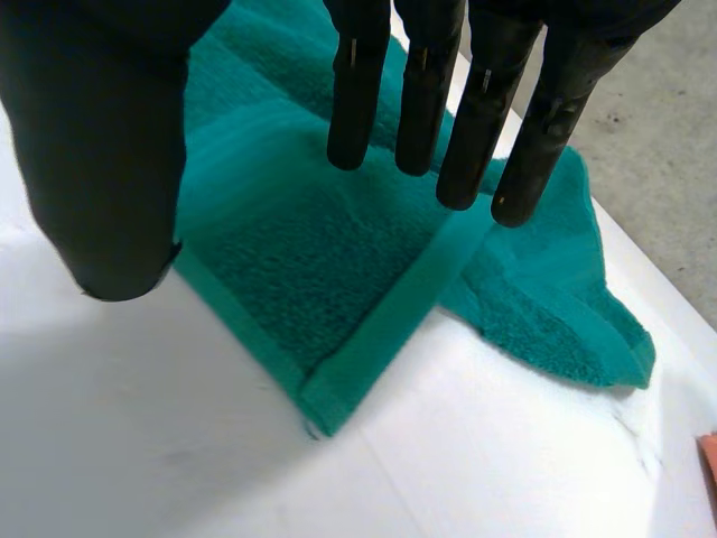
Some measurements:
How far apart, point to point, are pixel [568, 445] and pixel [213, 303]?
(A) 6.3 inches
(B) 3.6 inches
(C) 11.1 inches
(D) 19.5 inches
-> A
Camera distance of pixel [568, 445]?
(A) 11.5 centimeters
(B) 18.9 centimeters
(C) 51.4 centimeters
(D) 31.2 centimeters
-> B
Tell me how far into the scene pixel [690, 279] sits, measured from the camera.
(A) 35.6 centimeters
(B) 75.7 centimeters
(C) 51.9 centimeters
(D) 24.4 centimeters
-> C
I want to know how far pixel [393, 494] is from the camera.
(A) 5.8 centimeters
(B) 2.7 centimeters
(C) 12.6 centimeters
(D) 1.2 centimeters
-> C
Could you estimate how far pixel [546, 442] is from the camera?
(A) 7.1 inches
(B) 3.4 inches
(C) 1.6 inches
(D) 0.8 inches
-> A
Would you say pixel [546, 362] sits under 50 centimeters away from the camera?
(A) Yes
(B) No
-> A
